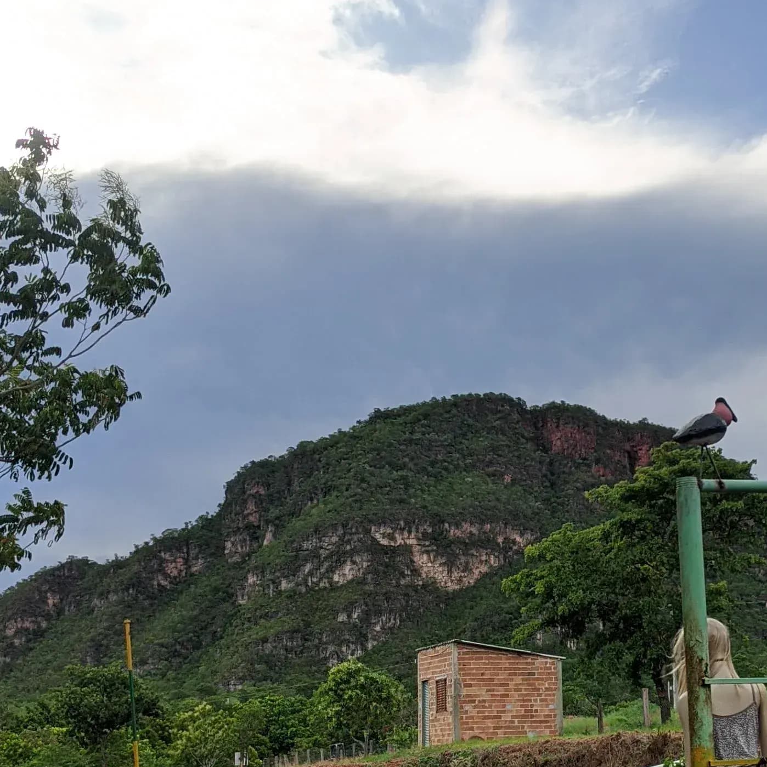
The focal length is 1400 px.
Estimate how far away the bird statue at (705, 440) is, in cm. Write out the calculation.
Endpoints: (674, 443), (725, 399)
True size ≈ 26.2 cm
Size in pixels = √((725 - 674)² + (443 - 399)²) = 67 px
Depth = focal length × true size / size in pixels = 1400 × 26.2 / 67 = 547.5 cm
